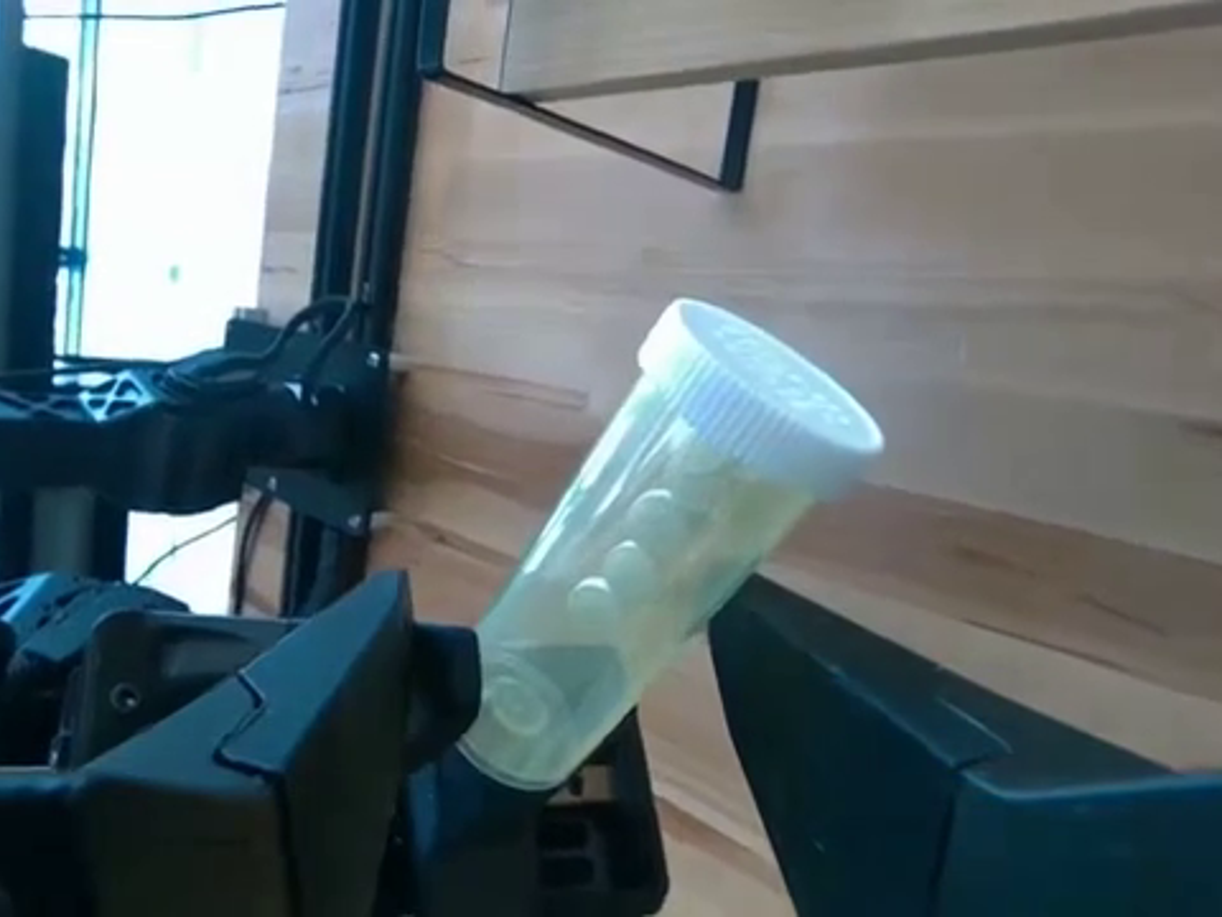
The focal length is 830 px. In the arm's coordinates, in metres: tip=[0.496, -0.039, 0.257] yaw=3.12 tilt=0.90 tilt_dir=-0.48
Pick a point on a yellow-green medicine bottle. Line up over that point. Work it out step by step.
Yellow-green medicine bottle: pixel (737, 441)
Going straight down, the gripper lands at: (1092, 512)
Error right in the picture ≈ 0.027 m, after correcting for the viewing angle (in raw pixels, the point is left of the landing spot)
Error up in the picture ≈ 0.020 m
Picture right, in the arm's axes = (cos(yaw), sin(yaw)) = (cos(3.12), sin(3.12)) = (-1.000, 0.022)
Picture up, in the arm's axes = (-sin(yaw), cos(yaw)) = (-0.022, -1.000)
Move = error right · picture right + error up · picture up = 0.027 · (-1.000, 0.022) + 0.020 · (-0.022, -1.000) = (-0.027, -0.019) m
New position = tip + move = (0.496, -0.039) + (-0.027, -0.019) = (0.469, -0.058) m
Distance to move = √((-0.027)² + (-0.019)²) = 0.033 m
Lined up before the move (within 0.02 m)? 0.033 ≥ 0.02, so no
